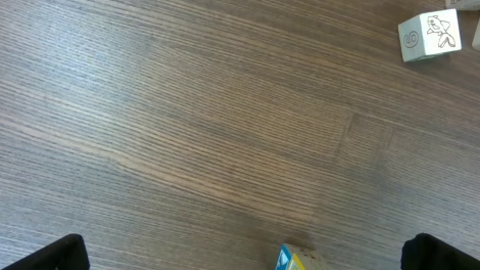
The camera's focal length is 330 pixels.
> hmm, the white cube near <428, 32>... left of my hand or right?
right
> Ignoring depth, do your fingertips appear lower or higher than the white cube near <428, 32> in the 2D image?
lower
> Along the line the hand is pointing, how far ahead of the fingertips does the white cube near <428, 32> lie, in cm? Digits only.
17.6
